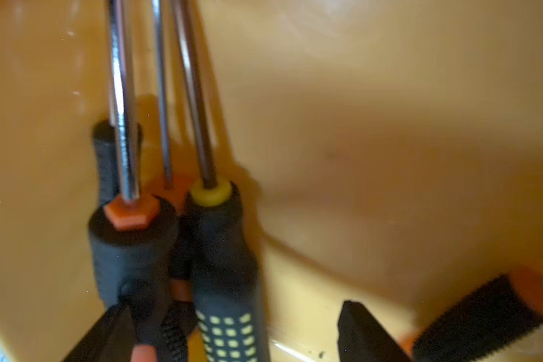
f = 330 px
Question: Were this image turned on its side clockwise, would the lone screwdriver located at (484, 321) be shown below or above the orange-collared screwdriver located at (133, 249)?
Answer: below

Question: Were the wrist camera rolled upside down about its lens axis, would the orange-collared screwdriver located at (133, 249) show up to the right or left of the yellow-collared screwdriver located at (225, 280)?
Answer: right

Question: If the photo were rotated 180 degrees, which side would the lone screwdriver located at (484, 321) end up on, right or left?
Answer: left

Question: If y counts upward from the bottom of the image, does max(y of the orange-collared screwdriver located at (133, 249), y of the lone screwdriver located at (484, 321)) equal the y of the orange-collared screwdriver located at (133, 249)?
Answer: yes

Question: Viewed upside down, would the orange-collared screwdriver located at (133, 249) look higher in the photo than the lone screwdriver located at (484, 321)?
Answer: no

